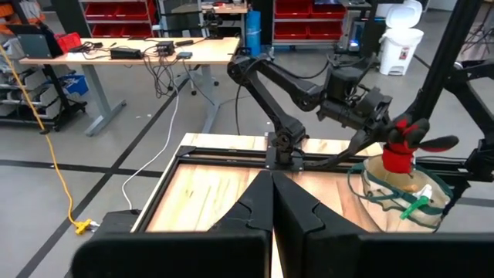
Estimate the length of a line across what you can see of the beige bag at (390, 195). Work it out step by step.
Real size ≈ 26.0 cm
Opposite edges: (348, 184), (443, 209)
Size in the image = √((443 - 348)² + (209 - 184)²) = 98 px
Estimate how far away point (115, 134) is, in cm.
261.1
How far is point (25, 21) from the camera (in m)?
2.149
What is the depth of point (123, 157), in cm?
230.2
